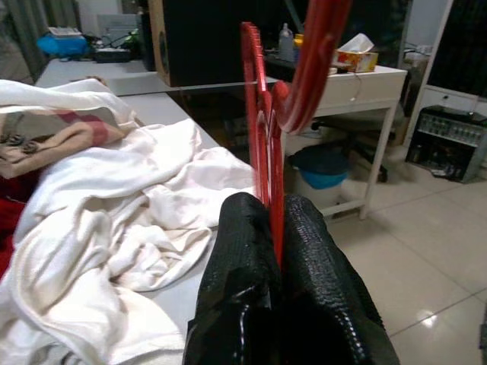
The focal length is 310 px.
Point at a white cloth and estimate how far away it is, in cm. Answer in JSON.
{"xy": [119, 218], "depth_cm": 25.2}
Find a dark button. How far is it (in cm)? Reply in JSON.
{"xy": [16, 140], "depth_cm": 24.3}
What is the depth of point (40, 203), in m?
0.224
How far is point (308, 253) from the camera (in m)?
0.064
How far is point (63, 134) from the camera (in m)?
0.260
